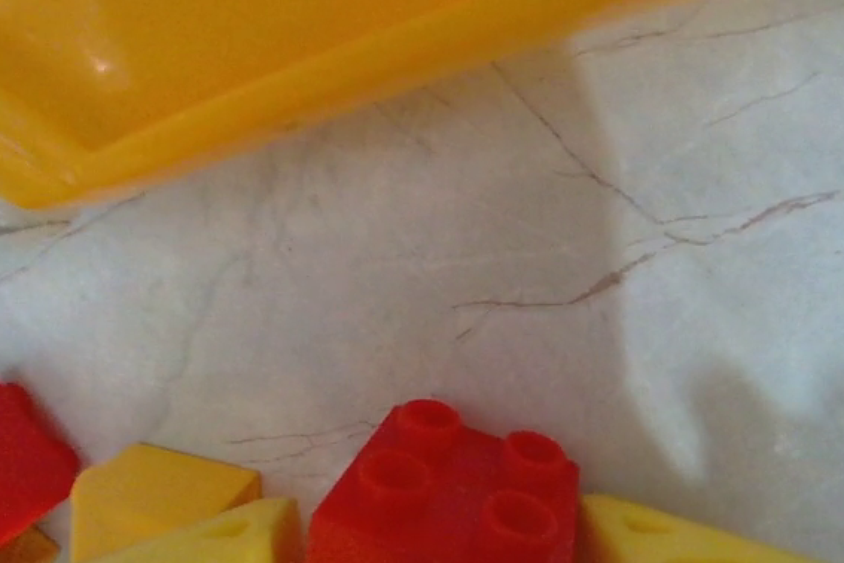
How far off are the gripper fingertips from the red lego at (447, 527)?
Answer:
My estimate: 23 millimetres.
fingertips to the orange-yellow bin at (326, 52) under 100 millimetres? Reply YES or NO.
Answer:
YES
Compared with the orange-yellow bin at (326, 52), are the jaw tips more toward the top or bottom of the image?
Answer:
The jaw tips are nearer the bottom of the image than the orange-yellow bin at (326, 52).
